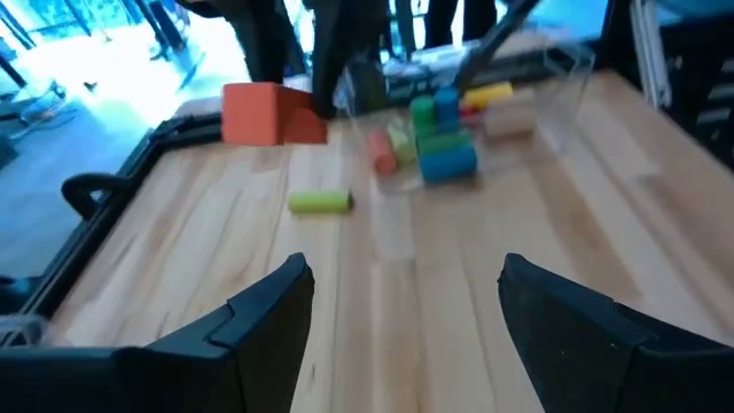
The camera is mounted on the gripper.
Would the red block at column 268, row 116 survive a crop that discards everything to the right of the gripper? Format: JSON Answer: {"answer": "yes"}
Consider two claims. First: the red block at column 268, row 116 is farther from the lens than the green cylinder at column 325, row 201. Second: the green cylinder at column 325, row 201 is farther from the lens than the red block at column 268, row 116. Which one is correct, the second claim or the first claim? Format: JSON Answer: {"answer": "the second claim"}
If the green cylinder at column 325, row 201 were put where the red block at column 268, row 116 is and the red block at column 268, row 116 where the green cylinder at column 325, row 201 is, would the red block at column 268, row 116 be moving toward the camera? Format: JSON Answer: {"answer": "no"}
